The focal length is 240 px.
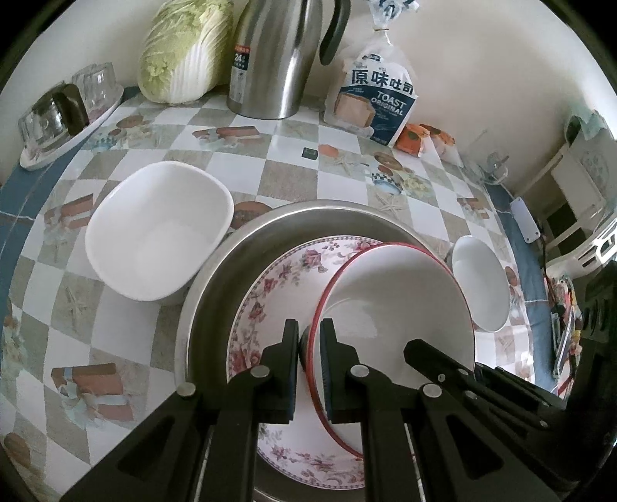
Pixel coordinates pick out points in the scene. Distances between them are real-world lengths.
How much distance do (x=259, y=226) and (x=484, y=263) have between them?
0.273 meters

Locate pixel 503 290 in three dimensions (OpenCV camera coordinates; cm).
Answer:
(24.7, 3.2, 22.2)

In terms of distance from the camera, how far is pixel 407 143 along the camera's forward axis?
1.165 feet

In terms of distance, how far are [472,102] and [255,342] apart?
0.599m

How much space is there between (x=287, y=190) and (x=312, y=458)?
0.255 m

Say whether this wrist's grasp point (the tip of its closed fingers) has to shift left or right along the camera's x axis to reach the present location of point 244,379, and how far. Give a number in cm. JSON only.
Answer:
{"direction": "left", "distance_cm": 2.2}

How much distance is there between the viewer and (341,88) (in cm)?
28.1

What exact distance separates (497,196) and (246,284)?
624mm

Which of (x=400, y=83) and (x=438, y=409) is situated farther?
(x=400, y=83)

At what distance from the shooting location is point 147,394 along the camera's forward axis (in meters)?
0.137

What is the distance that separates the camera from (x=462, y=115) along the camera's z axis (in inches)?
14.48

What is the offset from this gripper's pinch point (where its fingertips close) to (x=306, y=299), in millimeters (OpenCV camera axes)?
(-1, -11, 35)

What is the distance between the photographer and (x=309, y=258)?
0.164 m

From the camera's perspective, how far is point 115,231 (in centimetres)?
14.6

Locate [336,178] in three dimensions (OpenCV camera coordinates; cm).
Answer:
(3.8, -11.2, 28.8)

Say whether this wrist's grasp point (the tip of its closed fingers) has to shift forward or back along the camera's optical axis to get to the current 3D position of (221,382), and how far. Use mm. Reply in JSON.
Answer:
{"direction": "back", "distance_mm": 18}

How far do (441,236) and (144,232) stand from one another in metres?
0.365

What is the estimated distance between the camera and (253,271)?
14.2 centimetres

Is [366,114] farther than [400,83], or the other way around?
[366,114]

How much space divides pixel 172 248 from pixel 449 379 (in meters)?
0.239

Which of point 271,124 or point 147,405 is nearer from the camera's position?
point 147,405

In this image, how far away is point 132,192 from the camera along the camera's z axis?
15.2 cm

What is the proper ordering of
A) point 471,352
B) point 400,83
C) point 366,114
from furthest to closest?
point 366,114 → point 400,83 → point 471,352

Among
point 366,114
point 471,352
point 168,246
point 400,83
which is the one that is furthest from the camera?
point 366,114

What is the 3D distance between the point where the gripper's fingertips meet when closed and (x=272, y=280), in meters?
0.038

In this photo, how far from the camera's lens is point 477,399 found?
0.249 ft

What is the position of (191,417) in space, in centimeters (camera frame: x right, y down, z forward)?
(-3.6, 4.7, 5.6)
